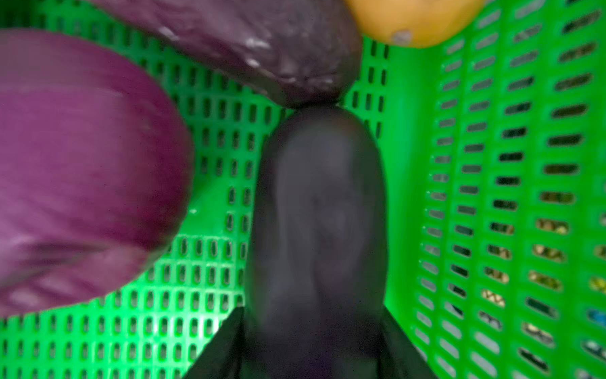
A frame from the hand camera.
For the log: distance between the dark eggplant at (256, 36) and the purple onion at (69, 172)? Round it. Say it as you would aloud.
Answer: Six centimetres
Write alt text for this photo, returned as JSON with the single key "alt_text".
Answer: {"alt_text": "Close-up of purple and orange-yellow produce-like items in a bright green slotted plastic basket, with dark gripper fingers at the bottom edge"}
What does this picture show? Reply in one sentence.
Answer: A gripper reaches toward a dark, eggplant-like item in a green slotted plastic basket that also holds a round purple item, another dark purple elongated item and part of an orange-yellow one.
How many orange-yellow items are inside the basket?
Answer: Just one
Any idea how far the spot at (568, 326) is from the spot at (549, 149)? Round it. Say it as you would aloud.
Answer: Five centimetres
